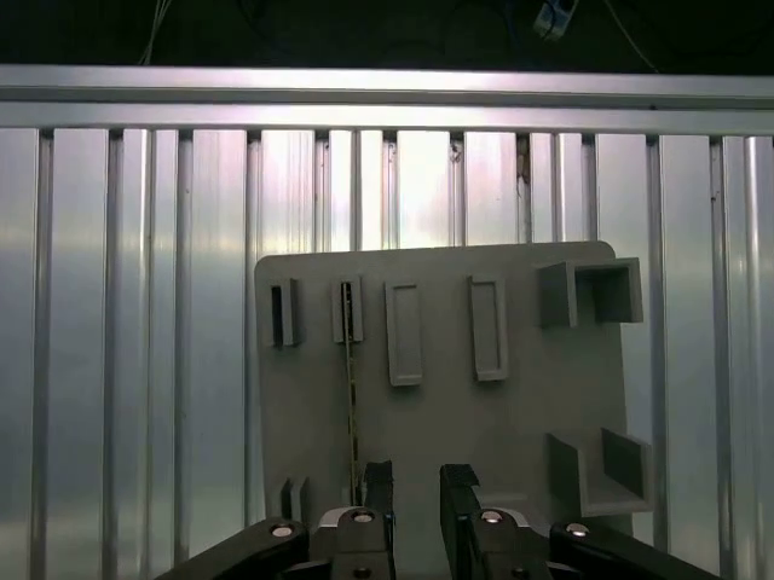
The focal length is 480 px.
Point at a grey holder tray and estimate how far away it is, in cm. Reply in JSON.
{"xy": [487, 344], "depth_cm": 26.2}
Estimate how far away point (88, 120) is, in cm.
27.5
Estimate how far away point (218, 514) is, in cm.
26.9
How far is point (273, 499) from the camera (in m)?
0.253
